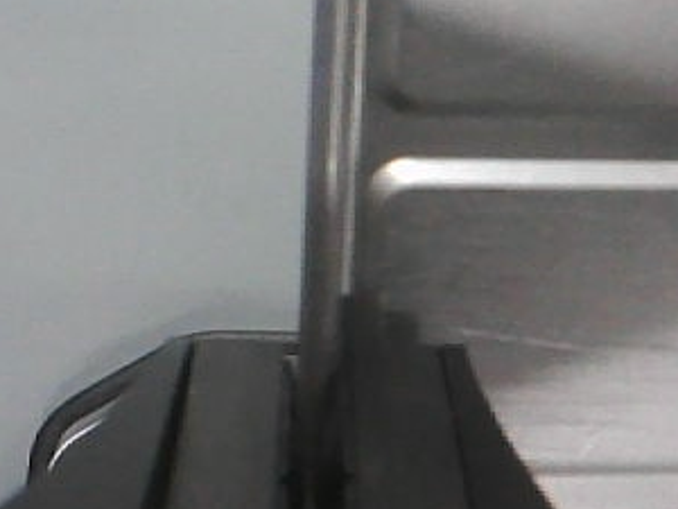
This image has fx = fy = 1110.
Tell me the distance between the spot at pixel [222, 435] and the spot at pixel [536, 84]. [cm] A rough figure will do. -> 6 cm
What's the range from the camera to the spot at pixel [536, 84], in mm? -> 134 mm
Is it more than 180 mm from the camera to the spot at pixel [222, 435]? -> no
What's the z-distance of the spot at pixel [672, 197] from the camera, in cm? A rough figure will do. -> 14 cm
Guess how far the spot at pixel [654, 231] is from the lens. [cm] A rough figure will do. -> 14 cm
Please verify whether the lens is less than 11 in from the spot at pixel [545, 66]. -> yes
